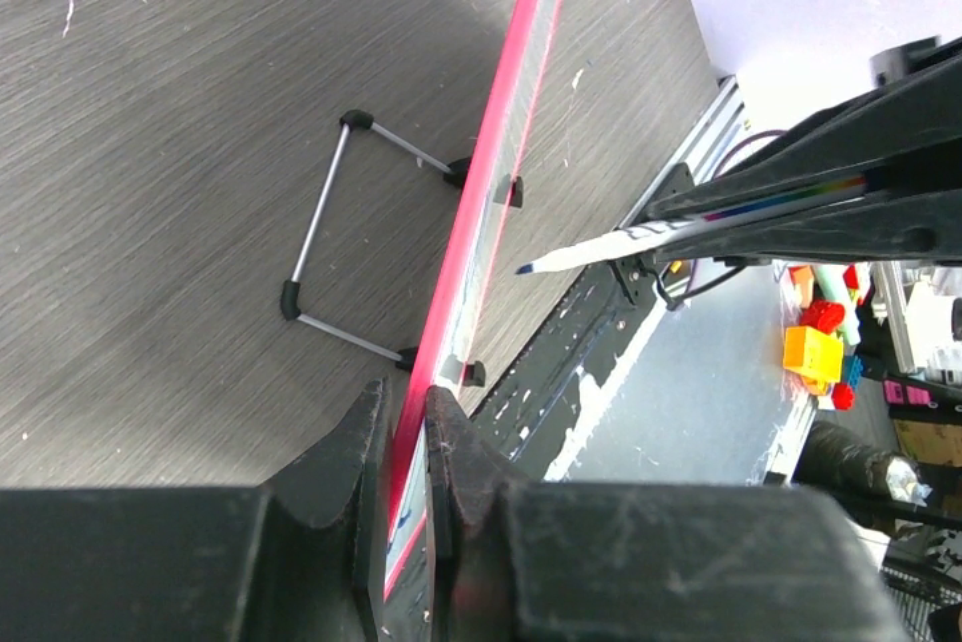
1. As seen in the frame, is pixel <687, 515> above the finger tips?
no
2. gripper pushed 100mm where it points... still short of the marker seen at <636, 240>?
no
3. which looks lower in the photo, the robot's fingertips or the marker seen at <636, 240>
the robot's fingertips
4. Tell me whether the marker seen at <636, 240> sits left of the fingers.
no
